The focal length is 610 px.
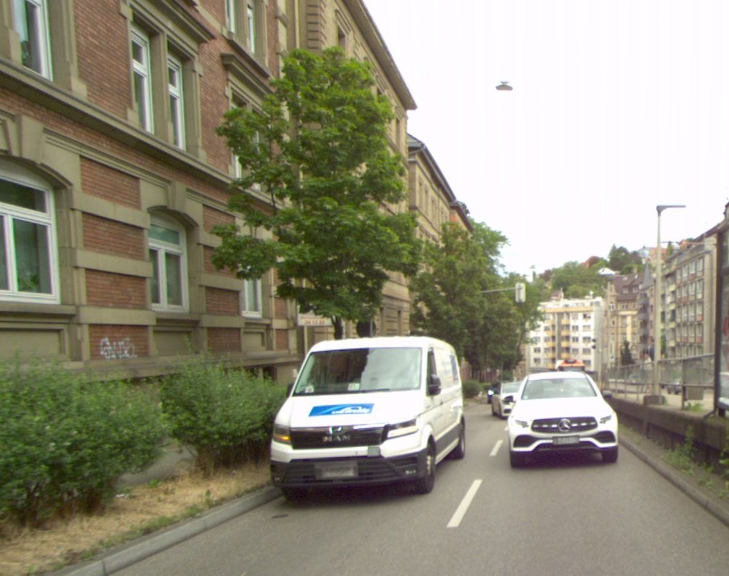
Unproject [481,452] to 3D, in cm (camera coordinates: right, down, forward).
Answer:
(262, 364, 1337)

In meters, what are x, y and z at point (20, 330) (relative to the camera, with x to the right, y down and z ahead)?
(-4.70, 0.76, 11.25)

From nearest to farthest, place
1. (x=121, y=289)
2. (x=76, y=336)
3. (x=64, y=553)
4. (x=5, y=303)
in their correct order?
1. (x=64, y=553)
2. (x=5, y=303)
3. (x=76, y=336)
4. (x=121, y=289)

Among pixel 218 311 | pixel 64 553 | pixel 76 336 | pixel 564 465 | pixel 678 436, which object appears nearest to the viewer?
pixel 64 553

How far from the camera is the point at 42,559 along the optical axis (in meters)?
6.19

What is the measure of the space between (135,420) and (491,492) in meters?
4.43

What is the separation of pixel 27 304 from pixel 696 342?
2920 inches

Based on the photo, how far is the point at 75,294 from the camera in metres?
12.2

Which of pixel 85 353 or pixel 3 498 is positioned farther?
pixel 85 353

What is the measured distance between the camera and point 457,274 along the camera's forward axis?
29.5 metres

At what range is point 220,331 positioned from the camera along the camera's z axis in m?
16.4

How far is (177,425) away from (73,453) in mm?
2525

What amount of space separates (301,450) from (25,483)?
2749 millimetres

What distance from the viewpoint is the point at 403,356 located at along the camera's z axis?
9.36 m

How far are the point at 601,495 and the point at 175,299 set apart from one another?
10986 mm

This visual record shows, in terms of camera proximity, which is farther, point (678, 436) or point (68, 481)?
point (678, 436)

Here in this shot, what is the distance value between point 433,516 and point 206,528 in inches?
98.1

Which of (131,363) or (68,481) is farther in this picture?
(131,363)

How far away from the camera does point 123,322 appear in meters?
13.2

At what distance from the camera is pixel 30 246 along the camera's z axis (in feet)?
40.7

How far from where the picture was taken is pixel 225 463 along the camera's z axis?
31.9 ft

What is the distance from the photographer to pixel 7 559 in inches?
242

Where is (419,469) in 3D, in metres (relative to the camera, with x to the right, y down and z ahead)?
(0.72, 2.30, 7.83)
